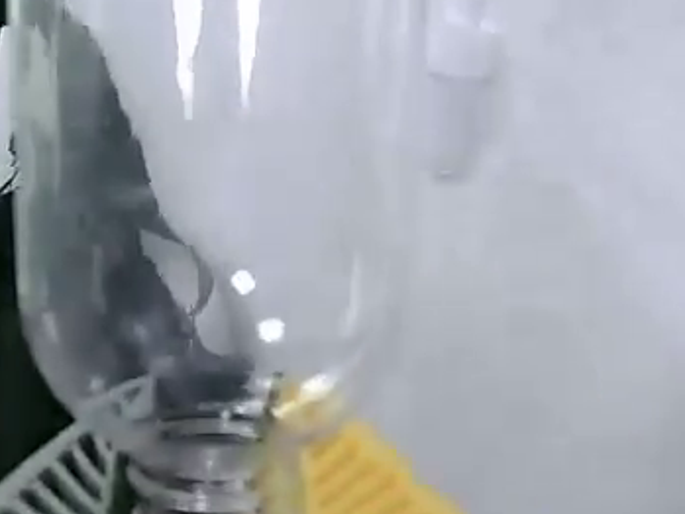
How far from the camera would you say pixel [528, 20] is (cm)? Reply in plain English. Pixel [528, 20] has a depth from the camera of 29.7 cm.
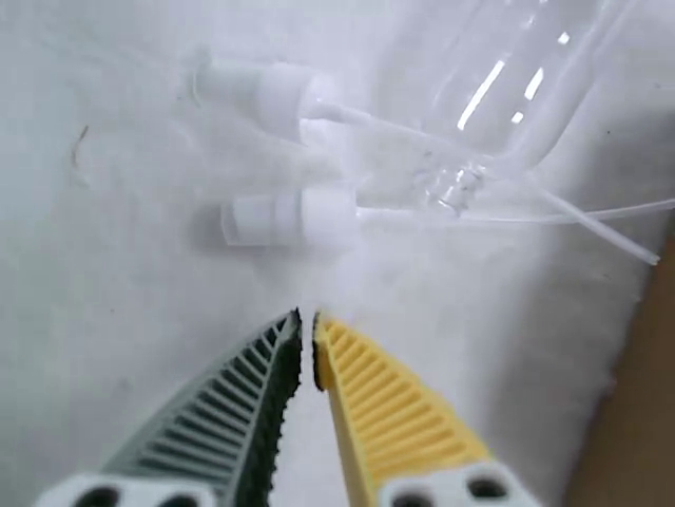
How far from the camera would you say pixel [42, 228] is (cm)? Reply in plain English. Pixel [42, 228] has a depth from the camera of 15.7 cm.
